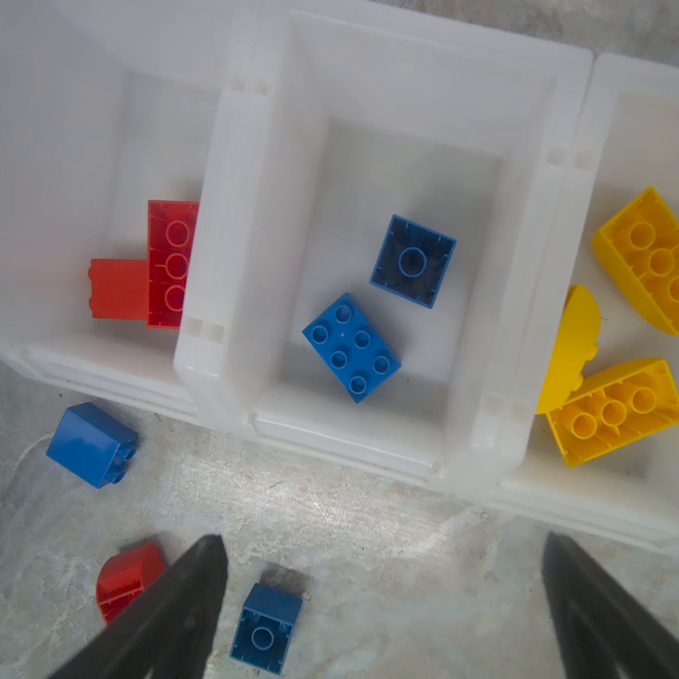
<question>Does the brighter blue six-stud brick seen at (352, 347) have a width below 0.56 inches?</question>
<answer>no</answer>
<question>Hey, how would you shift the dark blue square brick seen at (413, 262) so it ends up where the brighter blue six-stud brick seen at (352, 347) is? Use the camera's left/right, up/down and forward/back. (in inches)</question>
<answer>left: 1.3 inches, down: 1.5 inches, forward: 0.9 inches</answer>
